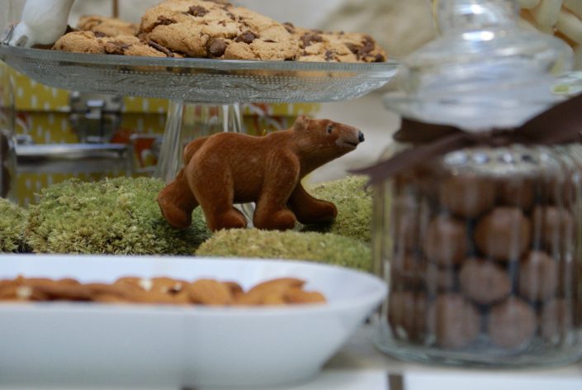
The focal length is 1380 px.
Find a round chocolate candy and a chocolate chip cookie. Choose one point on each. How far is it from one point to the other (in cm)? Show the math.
Round chocolate candy: pixel (503, 234), depth ≈ 48.9 cm
Chocolate chip cookie: pixel (106, 45), depth ≈ 72.1 cm
Gap across the image ≈ 19.5 cm
Depth gap = 72.1 − 48.9 = 23.2 cm
Distance = √(gap across the image² + depth gap²) = √(19.5² + 23.2²) = 30.3 cm
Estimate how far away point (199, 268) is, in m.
0.529
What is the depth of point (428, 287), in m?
0.497
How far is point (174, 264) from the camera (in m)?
0.530
